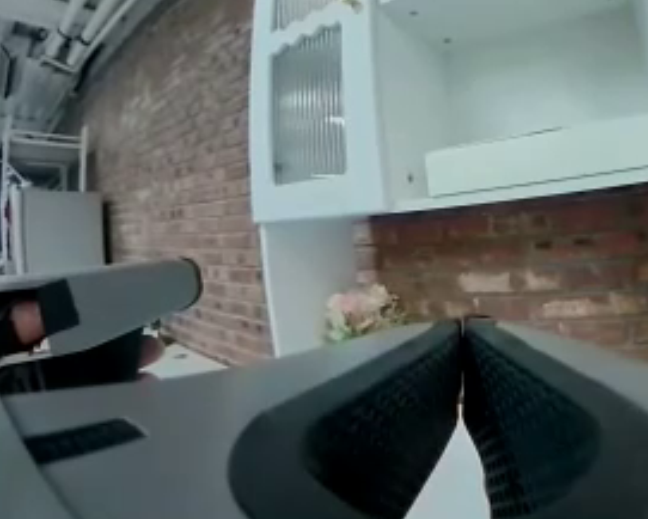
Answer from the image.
Taking 800 millimetres as the threshold, is the flat box near (560,154) beyond it from the camera? no
Taking 2000 millimetres as the threshold, is point (202,82) beyond it from the camera? no
Taking 1200 millimetres as the threshold, is point (402,199) beyond it from the camera? no
Taking 410 millimetres as the threshold, is point (264,89) beyond it from the camera? yes
